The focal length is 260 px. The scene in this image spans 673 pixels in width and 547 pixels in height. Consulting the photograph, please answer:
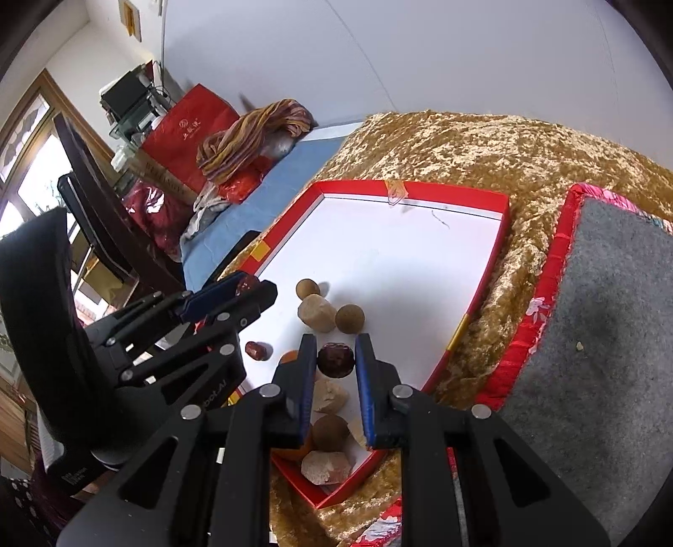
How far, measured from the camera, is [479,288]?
0.475 feet

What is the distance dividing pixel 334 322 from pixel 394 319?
4.9 cm

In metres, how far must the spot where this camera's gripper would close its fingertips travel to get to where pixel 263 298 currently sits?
0.058

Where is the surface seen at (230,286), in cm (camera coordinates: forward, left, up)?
(16.8, 7.0, -0.6)

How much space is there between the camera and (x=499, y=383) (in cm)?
11.8

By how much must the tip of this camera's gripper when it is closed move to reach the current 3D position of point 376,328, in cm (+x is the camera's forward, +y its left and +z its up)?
(6.7, -3.2, -0.2)

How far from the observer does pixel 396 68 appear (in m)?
0.308

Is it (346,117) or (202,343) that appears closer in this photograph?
(202,343)

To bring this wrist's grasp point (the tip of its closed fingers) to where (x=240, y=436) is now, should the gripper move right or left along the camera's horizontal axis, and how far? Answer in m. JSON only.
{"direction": "left", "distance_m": 0.026}

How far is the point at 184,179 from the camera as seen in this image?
62.4 centimetres

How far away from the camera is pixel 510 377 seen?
11.6 centimetres

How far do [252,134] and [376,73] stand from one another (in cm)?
33.6

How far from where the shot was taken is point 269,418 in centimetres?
7.1

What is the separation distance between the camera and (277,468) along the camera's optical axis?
14.8cm

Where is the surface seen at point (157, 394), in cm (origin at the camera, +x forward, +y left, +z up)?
(8.0, 7.1, -4.7)

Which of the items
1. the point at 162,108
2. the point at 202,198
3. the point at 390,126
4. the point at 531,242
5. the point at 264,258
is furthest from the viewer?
the point at 162,108

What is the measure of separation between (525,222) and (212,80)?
1.079 m

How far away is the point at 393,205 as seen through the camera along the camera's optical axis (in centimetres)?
27.2

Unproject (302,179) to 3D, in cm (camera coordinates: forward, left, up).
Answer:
(45.8, 5.8, 18.5)

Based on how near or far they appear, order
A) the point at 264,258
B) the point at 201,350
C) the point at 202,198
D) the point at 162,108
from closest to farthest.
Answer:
the point at 201,350 → the point at 264,258 → the point at 202,198 → the point at 162,108

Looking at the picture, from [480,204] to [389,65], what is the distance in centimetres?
30.8

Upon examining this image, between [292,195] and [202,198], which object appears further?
[202,198]

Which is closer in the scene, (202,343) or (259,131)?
(202,343)

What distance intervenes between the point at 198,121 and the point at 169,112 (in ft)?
0.360

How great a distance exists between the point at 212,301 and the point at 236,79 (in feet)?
2.730

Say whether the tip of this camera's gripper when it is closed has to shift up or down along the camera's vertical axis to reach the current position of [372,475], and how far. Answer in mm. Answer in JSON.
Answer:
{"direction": "down", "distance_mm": 87}

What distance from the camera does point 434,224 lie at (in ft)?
0.740
